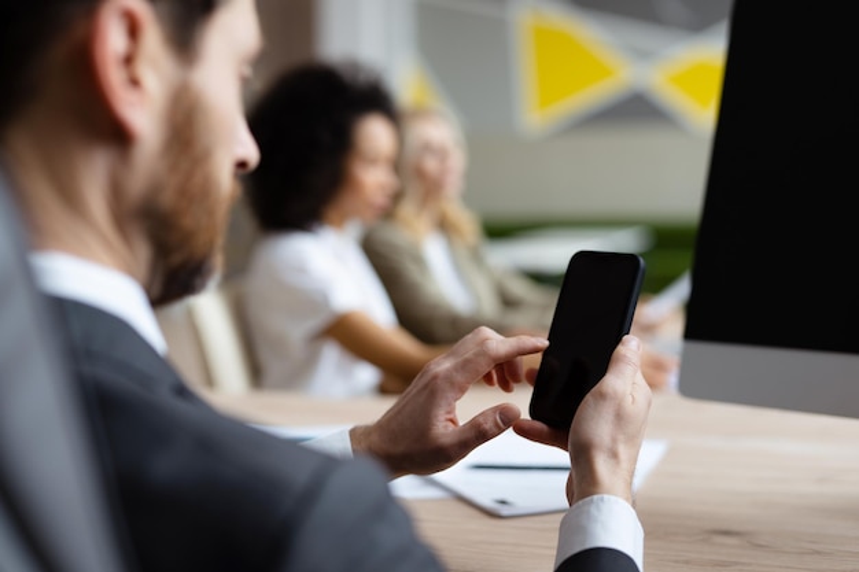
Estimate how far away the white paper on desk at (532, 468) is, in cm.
111.9
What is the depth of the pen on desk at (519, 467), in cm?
115.8
